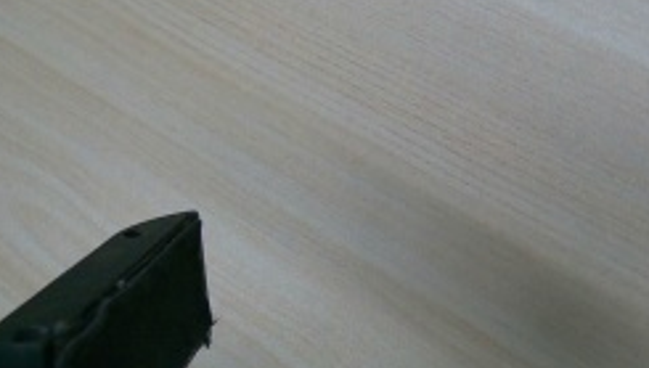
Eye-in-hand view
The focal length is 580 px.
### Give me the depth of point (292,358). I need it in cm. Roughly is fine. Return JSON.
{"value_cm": 16}

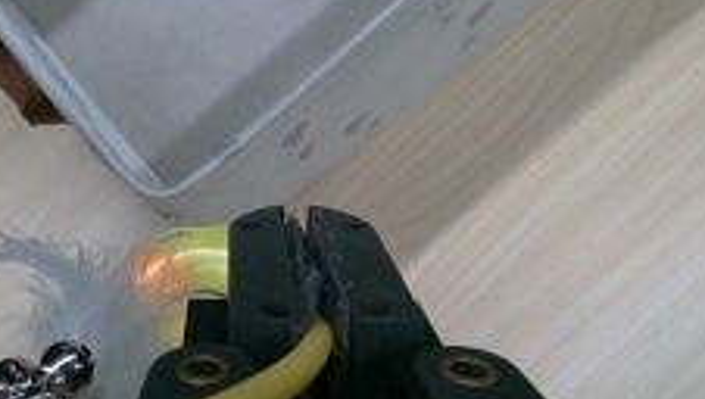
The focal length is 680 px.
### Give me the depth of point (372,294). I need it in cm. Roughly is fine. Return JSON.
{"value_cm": 9}

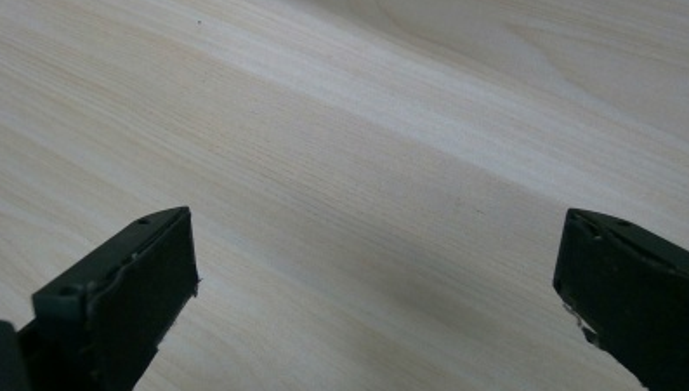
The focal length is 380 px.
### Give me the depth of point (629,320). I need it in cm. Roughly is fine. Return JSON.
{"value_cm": 7}

